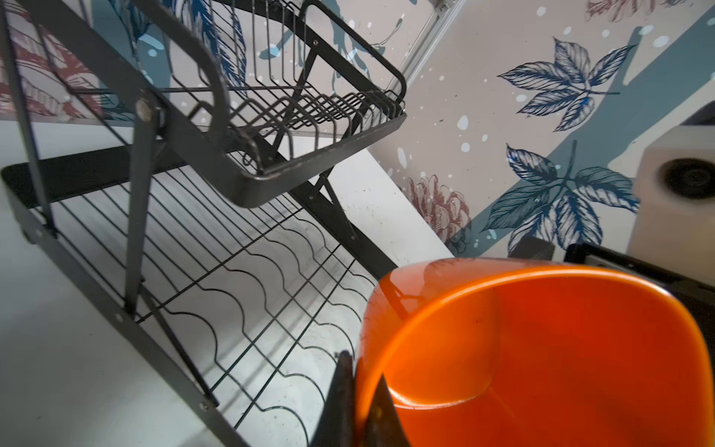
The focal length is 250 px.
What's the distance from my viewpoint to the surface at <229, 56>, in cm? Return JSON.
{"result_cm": 44.8}

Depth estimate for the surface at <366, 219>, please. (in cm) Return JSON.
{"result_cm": 57.1}

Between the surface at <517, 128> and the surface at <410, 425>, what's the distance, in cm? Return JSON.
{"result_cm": 67.3}

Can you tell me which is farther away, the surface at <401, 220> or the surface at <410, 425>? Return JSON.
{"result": "surface at <401, 220>"}

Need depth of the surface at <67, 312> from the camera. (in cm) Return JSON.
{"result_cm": 22.9}

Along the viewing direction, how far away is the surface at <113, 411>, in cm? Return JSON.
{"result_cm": 20.8}

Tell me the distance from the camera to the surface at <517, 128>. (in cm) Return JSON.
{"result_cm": 60.7}

